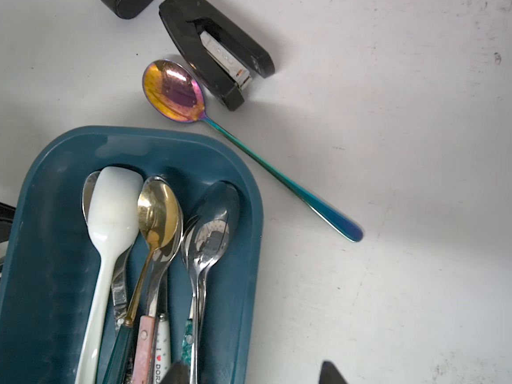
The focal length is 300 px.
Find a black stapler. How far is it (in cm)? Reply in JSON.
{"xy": [218, 49], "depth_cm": 22.9}
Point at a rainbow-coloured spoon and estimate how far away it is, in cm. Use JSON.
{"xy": [171, 86], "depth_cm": 23.6}
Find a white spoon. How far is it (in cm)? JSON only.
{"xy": [112, 213], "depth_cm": 22.7}
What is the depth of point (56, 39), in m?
0.285
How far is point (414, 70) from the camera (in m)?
0.224
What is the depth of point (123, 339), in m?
0.223
